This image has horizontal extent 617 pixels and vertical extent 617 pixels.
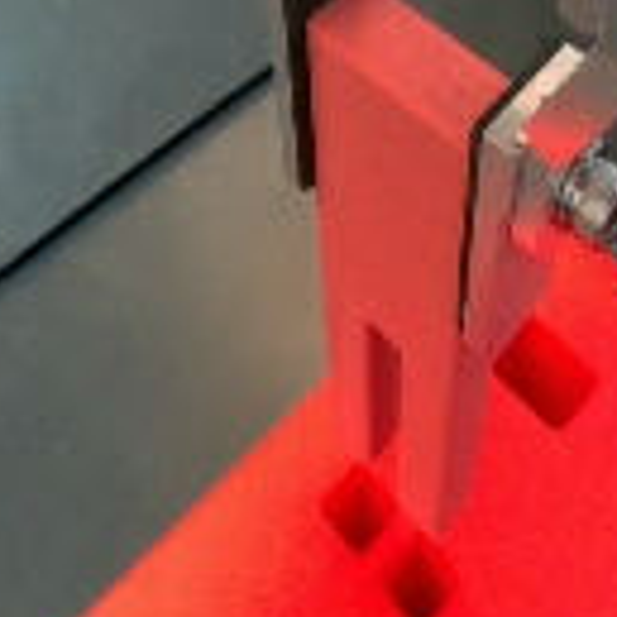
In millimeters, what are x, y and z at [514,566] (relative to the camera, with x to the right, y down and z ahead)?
(58, 54, 202)

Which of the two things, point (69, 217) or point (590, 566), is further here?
point (69, 217)

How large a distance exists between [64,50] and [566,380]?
0.260m

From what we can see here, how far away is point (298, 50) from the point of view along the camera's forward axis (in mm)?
133

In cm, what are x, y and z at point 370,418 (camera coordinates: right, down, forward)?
(1.6, 2.1, 18.6)

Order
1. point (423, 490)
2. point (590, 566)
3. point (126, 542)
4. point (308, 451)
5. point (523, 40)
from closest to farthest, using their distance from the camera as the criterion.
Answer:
point (423, 490), point (590, 566), point (308, 451), point (126, 542), point (523, 40)

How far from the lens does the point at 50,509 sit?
0.285m

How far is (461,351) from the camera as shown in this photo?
0.141 m

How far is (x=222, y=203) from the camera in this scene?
14.25 inches

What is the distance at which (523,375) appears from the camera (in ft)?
0.867

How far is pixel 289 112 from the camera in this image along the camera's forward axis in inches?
5.48

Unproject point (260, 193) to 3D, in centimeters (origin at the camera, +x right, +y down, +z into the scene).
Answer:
(-2.2, -4.1, 36.3)

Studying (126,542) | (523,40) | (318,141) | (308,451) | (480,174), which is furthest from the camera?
(523,40)

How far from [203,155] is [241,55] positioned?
2.01 inches

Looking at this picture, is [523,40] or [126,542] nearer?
[126,542]

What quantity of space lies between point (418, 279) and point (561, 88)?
0.042 m

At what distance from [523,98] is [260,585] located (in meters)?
0.136

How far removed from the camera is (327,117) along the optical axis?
138 millimetres

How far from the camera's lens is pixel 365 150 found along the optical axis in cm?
13.3

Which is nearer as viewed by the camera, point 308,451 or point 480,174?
point 480,174

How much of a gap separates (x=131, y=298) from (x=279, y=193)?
7.9 cm

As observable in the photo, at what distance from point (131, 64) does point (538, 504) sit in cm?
26.4

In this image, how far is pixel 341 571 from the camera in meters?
0.207
